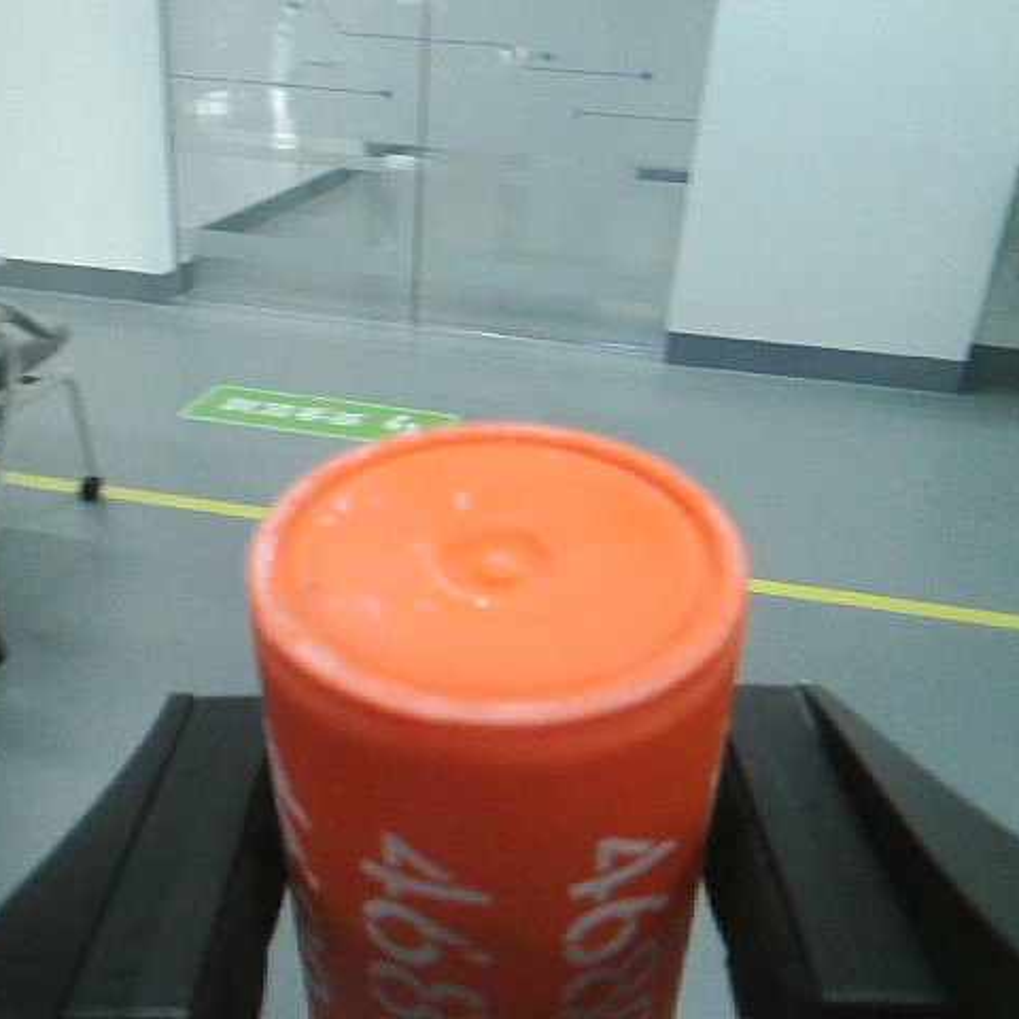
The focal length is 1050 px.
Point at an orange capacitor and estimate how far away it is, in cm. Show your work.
Location: (502, 640)
Edges: (264, 721), (729, 721)
Size in the image = 729 − 264 = 465 px
Physical size ≈ 3.8 cm
Distance = focal length × physical size / size in the image = 1050 × 3.8 / 465 = 8.6 cm
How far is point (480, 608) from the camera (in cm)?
8.6
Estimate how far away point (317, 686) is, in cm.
7.9
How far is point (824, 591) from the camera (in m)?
2.208
